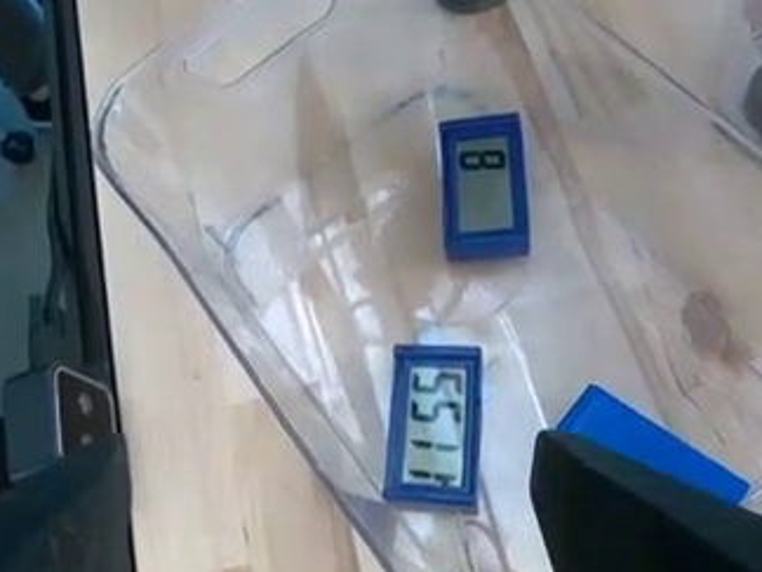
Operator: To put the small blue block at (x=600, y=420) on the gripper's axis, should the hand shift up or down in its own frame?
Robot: down
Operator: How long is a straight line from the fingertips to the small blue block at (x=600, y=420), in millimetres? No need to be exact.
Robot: around 198 millimeters
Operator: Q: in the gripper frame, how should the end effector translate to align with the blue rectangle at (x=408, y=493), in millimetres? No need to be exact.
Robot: 39 millimeters to the right; 102 millimeters down
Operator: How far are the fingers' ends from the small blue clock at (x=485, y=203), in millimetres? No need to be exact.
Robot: around 237 millimeters
